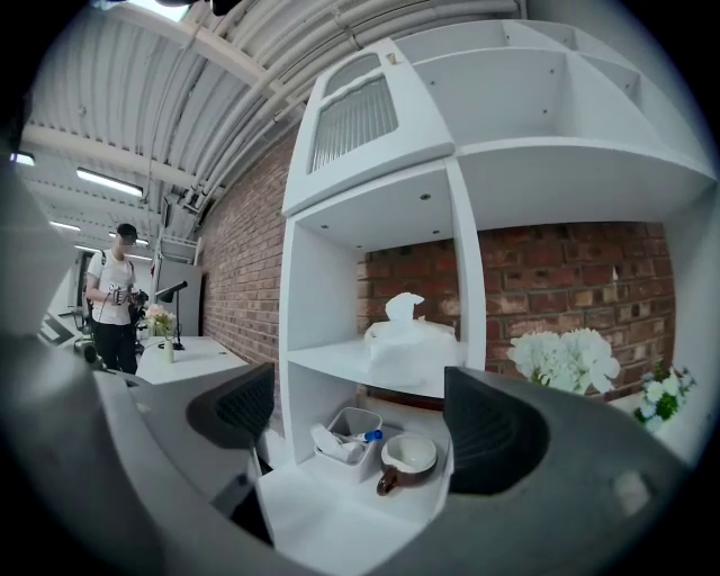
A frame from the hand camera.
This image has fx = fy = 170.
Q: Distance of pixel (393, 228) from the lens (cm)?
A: About 32.4 centimetres.
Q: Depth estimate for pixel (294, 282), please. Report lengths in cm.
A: About 28.5 centimetres.
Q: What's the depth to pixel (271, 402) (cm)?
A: About 7.2 centimetres.
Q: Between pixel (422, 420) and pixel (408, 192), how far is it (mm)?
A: About 465 millimetres.
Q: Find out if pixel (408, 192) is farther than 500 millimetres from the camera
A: No.
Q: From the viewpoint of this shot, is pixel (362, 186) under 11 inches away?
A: Yes.
